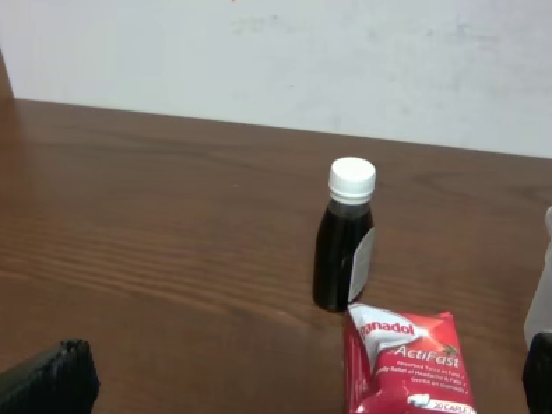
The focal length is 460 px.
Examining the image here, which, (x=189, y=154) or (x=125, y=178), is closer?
(x=125, y=178)

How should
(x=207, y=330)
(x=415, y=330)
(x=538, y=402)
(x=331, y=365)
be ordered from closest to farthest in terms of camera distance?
(x=538, y=402) → (x=415, y=330) → (x=331, y=365) → (x=207, y=330)

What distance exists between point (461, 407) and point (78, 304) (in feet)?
0.889

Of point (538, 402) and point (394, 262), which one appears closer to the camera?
point (538, 402)

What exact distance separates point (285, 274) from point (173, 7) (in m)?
0.401

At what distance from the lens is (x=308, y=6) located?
1.781 feet

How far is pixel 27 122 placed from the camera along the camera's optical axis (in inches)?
25.23

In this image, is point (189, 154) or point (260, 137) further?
point (260, 137)

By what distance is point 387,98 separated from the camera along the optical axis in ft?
1.895

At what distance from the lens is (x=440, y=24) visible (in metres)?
0.517

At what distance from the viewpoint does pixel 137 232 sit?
42.3 centimetres

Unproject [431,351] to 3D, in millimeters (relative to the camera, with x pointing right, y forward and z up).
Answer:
(91, 261, -84)

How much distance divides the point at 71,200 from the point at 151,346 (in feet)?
0.727

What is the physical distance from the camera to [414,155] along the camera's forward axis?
56.5 centimetres

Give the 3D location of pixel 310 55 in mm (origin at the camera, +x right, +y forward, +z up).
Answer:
(45, 573, 193)

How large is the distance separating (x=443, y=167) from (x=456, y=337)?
0.313m

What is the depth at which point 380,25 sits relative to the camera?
1.751 feet

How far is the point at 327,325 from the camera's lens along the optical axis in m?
0.329

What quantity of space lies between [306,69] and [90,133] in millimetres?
297

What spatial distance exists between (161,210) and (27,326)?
0.163 meters

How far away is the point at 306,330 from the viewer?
1.067 ft

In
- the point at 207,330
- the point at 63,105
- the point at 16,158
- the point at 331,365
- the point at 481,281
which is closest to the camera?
the point at 331,365

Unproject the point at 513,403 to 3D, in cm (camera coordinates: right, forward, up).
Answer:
(14.8, 27.5, -12.2)
